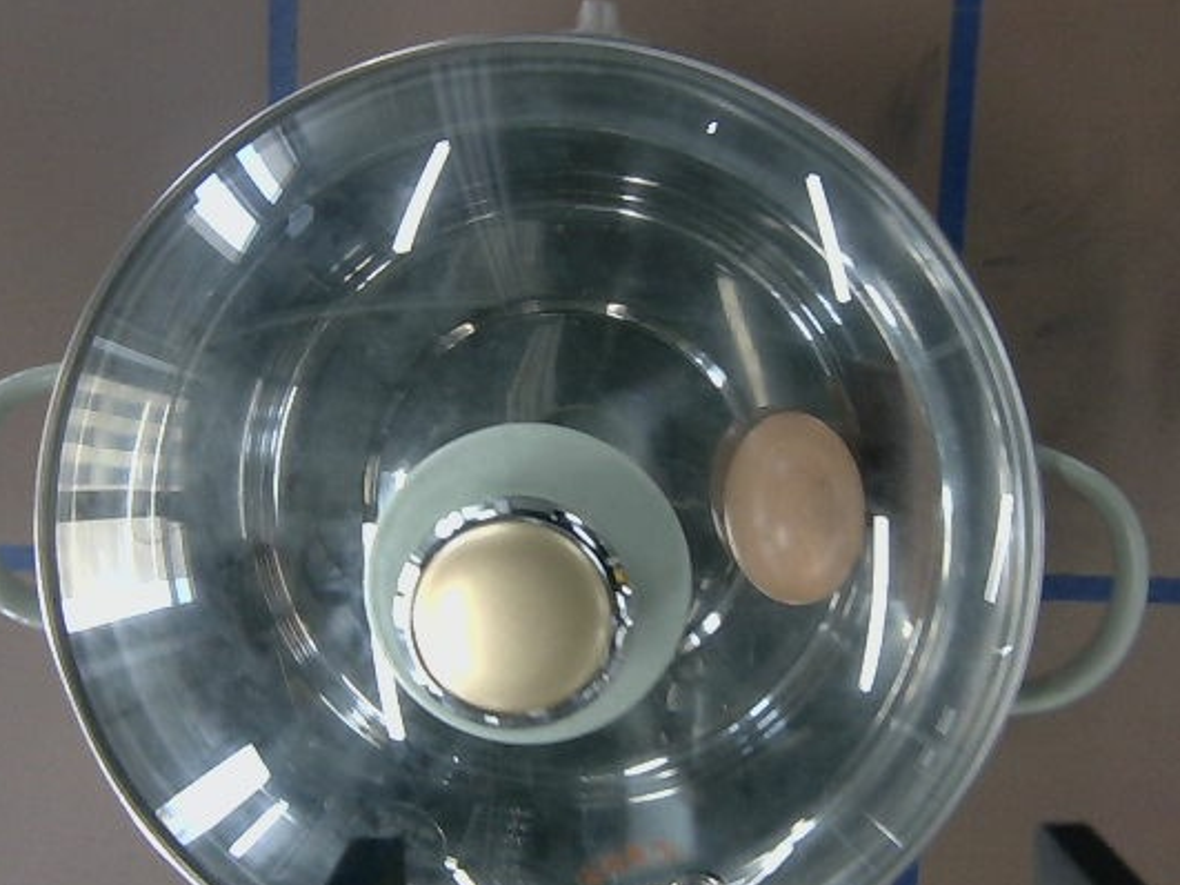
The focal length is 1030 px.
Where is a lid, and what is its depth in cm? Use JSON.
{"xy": [507, 619], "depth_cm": 18.1}
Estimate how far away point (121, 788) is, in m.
0.245
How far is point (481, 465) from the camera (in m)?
0.198
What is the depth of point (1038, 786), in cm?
38.5
